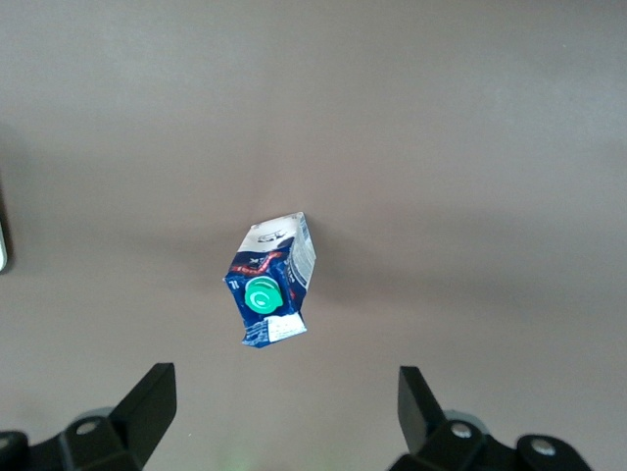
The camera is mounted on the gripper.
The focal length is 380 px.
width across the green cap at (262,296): 1.3 inches
